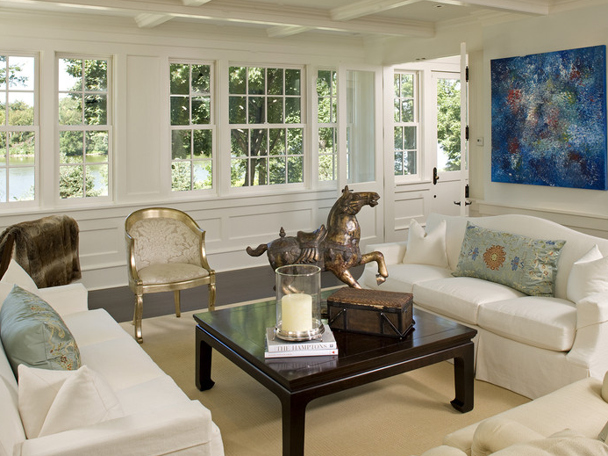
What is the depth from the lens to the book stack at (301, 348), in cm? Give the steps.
Edges: (265, 343), (335, 339)
True size across the line of sight ≈ 33.1 cm
Size in pixels = √((335 - 265)² + (343 - 339)²) = 70 px
Focal length ≈ 650 px
Distance = focal length × true size / size in pixels = 650 × 33.1 / 70 = 307.4 cm
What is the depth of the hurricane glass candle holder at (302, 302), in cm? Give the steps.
Edges: (299, 263), (299, 341)
True size across the line of sight ≈ 36.9 cm
Size in pixels = 341 - 263 = 78 px
Distance = focal length × true size / size in pixels = 650 × 36.9 / 78 = 307.5 cm
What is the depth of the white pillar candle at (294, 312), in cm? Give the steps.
Edges: (296, 293), (296, 332)
True size across the line of sight ≈ 18.7 cm
Size in pixels = 332 - 293 = 39 px
Distance = focal length × true size / size in pixels = 650 × 18.7 / 39 = 311.7 cm
